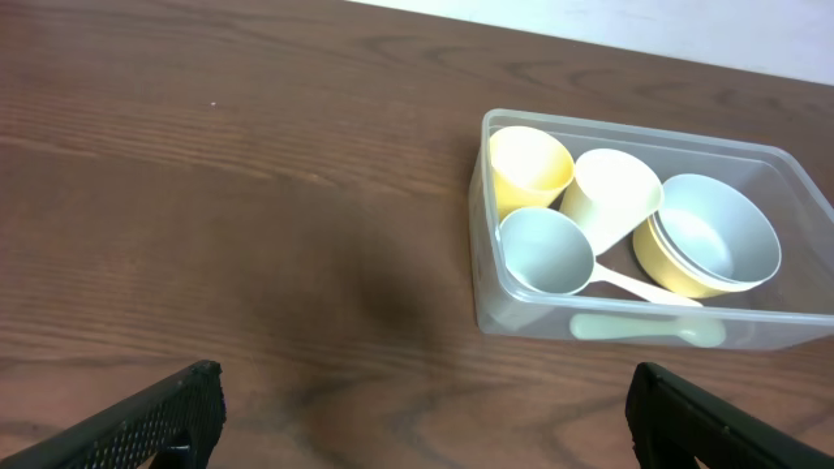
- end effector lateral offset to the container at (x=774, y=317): right 10.0 inches
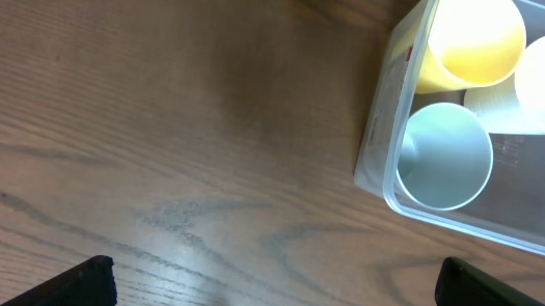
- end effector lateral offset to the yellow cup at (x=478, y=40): right 6.5 inches
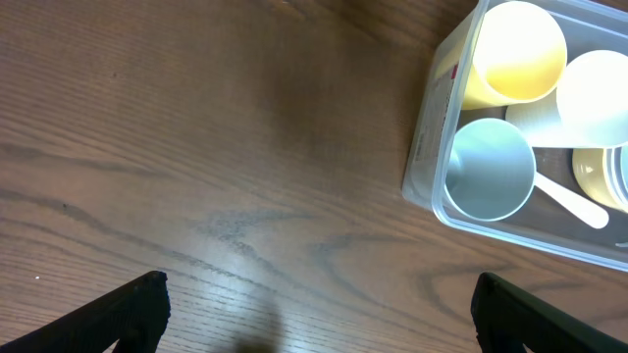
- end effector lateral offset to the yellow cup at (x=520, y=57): right 6.6 inches
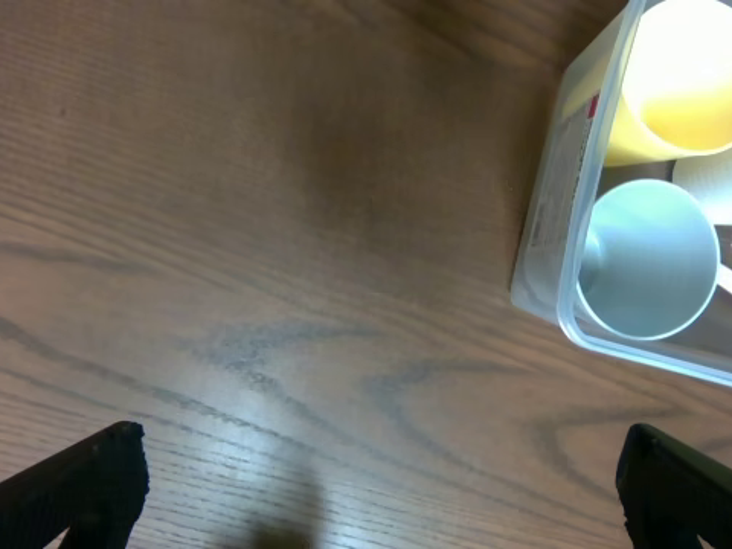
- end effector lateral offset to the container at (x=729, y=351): right 9.5 inches
